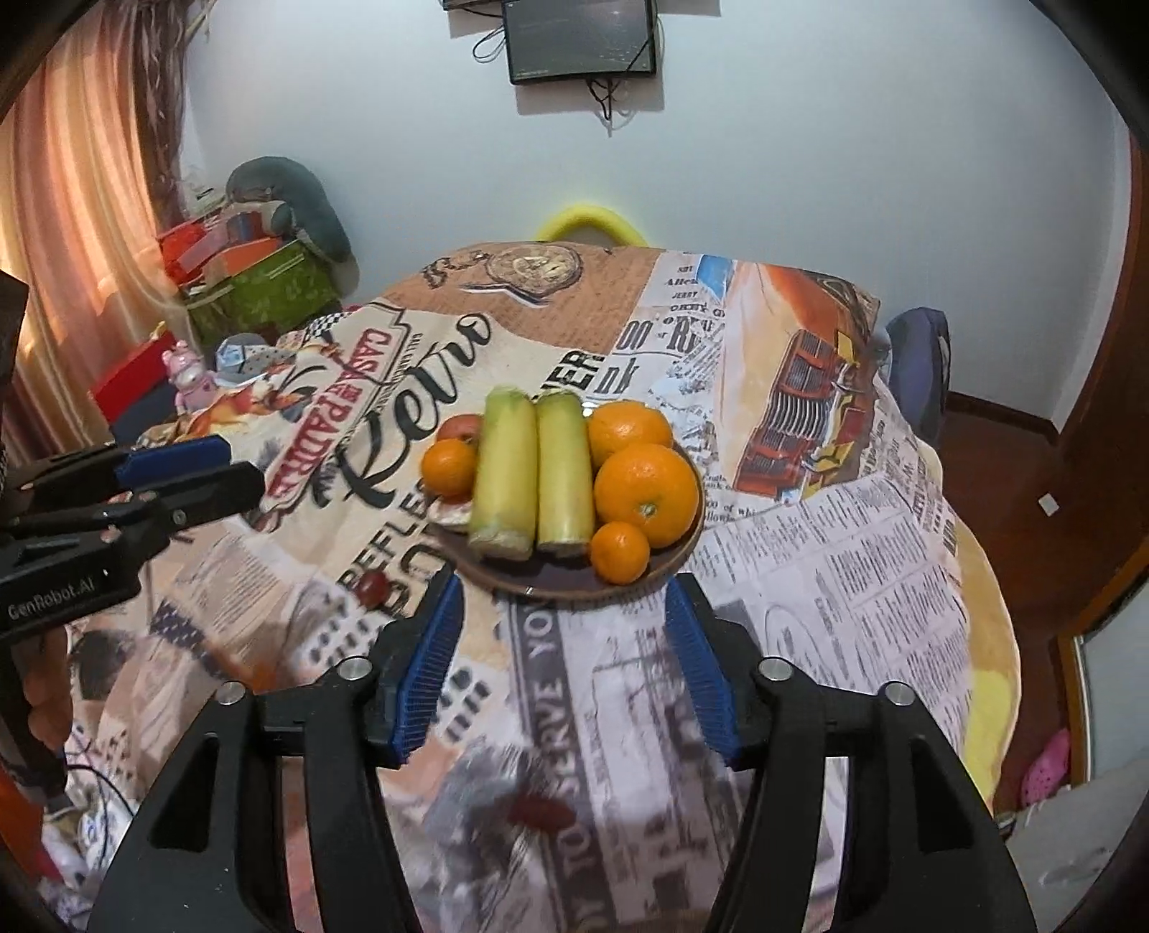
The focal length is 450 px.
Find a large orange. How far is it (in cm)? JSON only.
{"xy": [644, 487], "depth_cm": 24.9}
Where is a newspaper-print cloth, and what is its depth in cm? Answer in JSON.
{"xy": [560, 701], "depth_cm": 21.2}
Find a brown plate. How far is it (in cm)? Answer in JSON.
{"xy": [540, 578], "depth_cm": 24.9}
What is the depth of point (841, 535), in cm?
26.4
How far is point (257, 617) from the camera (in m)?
0.25
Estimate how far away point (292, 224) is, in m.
1.17
